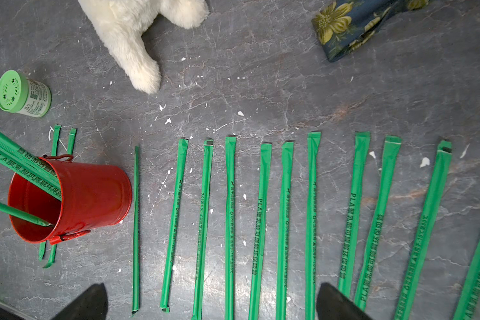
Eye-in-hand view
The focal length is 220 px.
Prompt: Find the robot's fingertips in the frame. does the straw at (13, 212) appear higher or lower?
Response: The straw at (13, 212) is higher in the frame.

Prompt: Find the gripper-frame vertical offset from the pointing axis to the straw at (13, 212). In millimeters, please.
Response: The TCP, moving up or down in the gripper frame to center on the straw at (13, 212), needs to go 61 mm down.

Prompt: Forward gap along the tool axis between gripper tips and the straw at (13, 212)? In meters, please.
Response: Estimated 0.134 m.

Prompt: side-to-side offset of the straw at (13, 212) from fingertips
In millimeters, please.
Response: Estimate: 228 mm to the left.

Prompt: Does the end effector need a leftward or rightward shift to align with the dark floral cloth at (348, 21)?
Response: Right for the dark floral cloth at (348, 21).

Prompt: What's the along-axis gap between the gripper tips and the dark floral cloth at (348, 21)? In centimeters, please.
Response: About 22.0 cm.

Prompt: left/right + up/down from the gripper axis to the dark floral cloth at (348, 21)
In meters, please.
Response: Move the gripper 0.144 m to the right and 0.117 m up.

